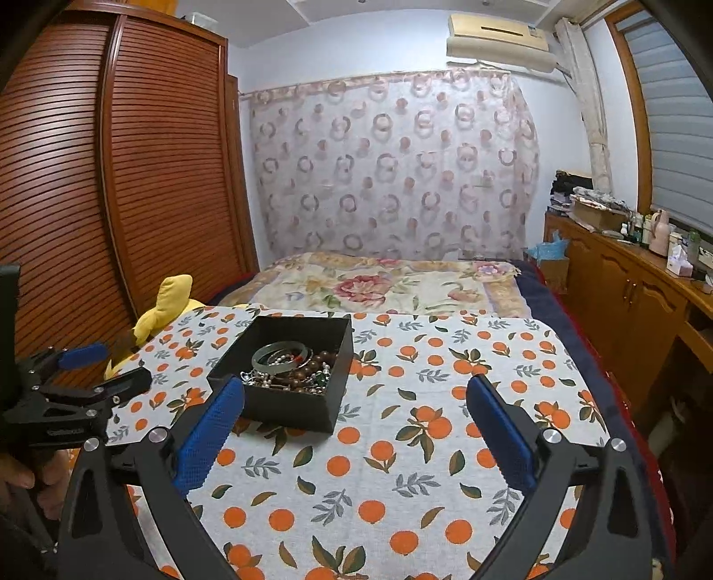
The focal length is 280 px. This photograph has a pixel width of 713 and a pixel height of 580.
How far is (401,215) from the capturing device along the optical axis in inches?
79.90

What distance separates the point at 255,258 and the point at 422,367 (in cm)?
225.7

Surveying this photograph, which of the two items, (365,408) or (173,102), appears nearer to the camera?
(365,408)

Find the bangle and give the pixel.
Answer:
[282, 354]

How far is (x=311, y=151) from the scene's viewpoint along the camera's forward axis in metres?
1.930

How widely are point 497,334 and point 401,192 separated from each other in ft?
5.971

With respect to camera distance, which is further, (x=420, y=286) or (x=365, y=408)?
(x=420, y=286)

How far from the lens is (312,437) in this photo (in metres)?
0.242

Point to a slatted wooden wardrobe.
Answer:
[89,179]

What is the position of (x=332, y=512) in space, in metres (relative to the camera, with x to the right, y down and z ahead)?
(-0.018, 0.166, 0.169)

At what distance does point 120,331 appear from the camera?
0.685 m

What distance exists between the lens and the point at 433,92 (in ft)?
5.067

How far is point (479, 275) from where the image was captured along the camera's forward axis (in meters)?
1.240

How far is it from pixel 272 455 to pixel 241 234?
1.334 meters

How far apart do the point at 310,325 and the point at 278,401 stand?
0.123 m

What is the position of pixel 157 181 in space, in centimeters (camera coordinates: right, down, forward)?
(-74.7, -45.0, 76.5)

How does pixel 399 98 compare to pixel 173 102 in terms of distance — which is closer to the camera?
pixel 173 102

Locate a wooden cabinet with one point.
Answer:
(633, 285)

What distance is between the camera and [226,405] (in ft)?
0.276

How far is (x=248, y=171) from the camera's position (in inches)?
79.94
